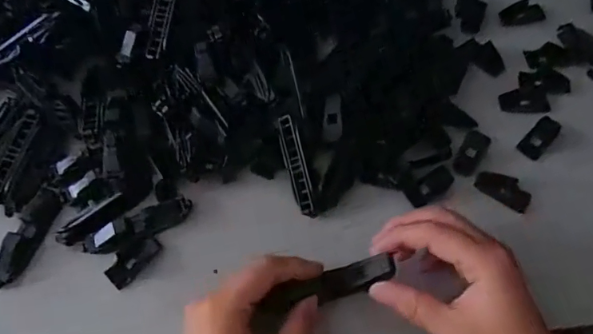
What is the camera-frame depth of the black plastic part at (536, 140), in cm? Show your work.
Opposite edges: (554, 120), (524, 155)
Real size across the line of sight ≈ 3.7 cm
Size in pixels = √((554 − 524)² + (155 − 120)²) = 46 px
Focal length ≈ 470 px
Distance = focal length × real size ÷ size in pixels = 470 × 3.7 ÷ 46 = 37.8 cm
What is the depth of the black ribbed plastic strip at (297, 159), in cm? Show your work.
Opposite edges: (283, 115), (308, 216)
Real size across the line of sight ≈ 7.8 cm
Size in pixels = √((308 − 283)² + (216 − 115)²) = 104 px
Distance = focal length × real size ÷ size in pixels = 470 × 7.8 ÷ 104 = 35.2 cm
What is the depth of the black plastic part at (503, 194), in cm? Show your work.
Opposite edges: (478, 173), (530, 202)
Real size across the line of sight ≈ 4.6 cm
Size in pixels = √((530 − 478)² + (202 − 173)²) = 60 px
Distance = focal length × real size ÷ size in pixels = 470 × 4.6 ÷ 60 = 36.0 cm
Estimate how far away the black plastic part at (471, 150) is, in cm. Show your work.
Opposite edges: (481, 132), (459, 174)
Real size across the line of sight ≈ 3.7 cm
Size in pixels = √((481 − 459)² + (174 − 132)²) = 47 px
Distance = focal length × real size ÷ size in pixels = 470 × 3.7 ÷ 47 = 37.0 cm
